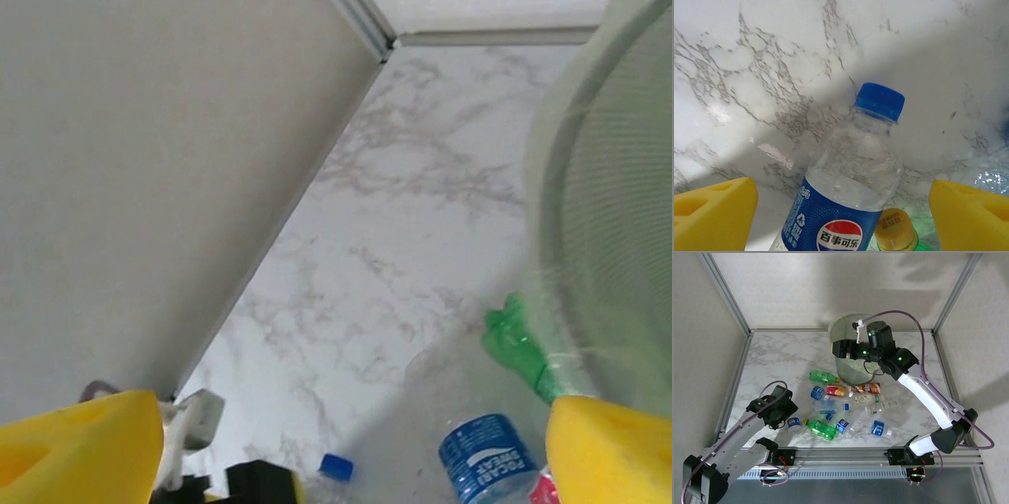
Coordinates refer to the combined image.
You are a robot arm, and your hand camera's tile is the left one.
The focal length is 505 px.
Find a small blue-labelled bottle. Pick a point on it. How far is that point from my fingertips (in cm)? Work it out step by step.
Where the fingertips would meet: pixel (354, 419), depth ≈ 9.3 cm
Small blue-labelled bottle: pixel (490, 465), depth ≈ 35.9 cm
Ahead = object depth − fingertip depth = 35.9 − 9.3 = 26.6 cm
Right of the fingertips ≈ 9.9 cm
Down from the fingertips ≈ 13.6 cm
Distance = √(ahead² + right² + down²) = √(26.6² + 9.9² + 13.6²) = 31.5 cm
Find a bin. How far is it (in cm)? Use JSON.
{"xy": [659, 172], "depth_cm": 23.4}
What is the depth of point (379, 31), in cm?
83.3
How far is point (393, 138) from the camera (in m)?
0.689
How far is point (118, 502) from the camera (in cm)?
7.8
